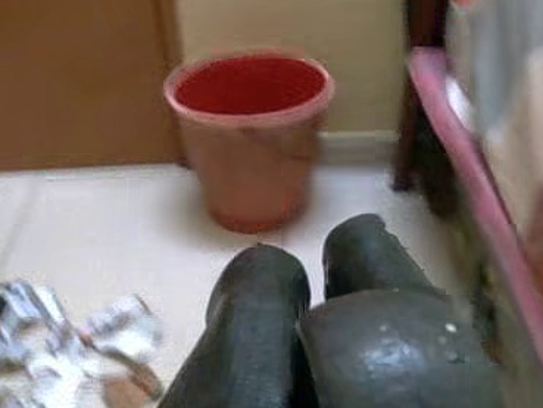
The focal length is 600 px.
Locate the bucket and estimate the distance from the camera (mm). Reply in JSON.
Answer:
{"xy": [249, 131], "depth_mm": 1029}

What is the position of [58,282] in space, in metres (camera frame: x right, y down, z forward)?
(-0.401, 0.147, 1.131)

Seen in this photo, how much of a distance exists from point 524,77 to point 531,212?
6.51 inches

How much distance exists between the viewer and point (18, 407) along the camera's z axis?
911 mm

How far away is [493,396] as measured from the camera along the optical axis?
69mm

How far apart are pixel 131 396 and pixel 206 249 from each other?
0.347 meters

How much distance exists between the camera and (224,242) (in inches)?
47.09

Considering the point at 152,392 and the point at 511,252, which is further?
the point at 152,392

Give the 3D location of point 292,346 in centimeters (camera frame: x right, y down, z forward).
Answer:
(0.2, 1.6, 6.8)

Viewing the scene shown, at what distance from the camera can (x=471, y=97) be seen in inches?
33.82

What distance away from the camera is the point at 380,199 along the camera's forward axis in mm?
1287

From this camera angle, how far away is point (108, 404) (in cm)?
91.4

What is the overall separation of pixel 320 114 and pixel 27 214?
0.666 metres

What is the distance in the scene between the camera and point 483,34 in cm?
83.3

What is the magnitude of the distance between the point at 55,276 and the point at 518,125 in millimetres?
860

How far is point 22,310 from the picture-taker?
104.4cm
